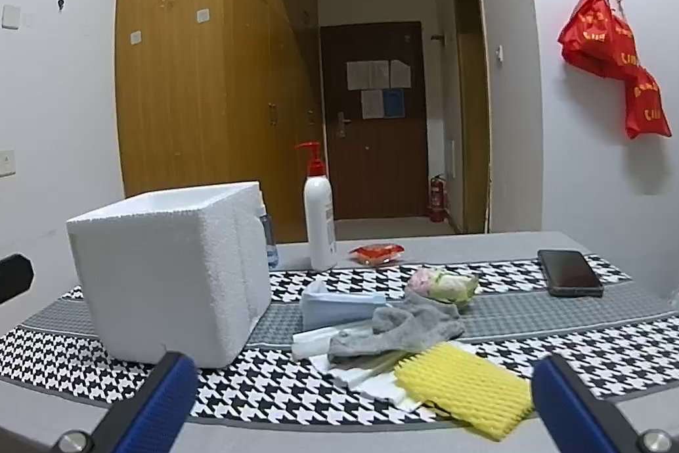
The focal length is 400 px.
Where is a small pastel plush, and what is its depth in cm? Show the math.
Position in the image: (444, 286)
Edge pixels: (412, 274), (473, 294)
Size in the image = √((473 - 412)² + (294 - 274)²) = 64 px
True size ≈ 7.9 cm
Distance = focal length · true size / size in the image = 400 · 7.9 / 64 = 49.4 cm
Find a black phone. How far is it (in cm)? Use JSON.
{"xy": [568, 274], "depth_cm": 51.5}
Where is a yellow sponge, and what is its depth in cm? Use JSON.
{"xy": [469, 387], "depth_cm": 30.5}
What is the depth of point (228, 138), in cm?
160.8
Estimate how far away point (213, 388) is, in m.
0.342
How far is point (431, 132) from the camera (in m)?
3.995
